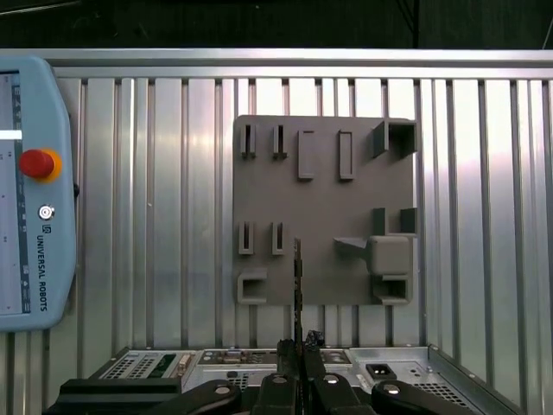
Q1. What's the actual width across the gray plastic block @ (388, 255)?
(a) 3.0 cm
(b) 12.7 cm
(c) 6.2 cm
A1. (a) 3.0 cm

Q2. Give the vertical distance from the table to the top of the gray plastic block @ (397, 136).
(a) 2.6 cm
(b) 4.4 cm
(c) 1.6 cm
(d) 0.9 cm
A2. (b) 4.4 cm

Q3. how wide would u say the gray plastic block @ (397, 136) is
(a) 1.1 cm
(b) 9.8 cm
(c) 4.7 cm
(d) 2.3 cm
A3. (c) 4.7 cm

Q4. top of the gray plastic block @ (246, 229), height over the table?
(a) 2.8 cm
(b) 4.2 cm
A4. (a) 2.8 cm

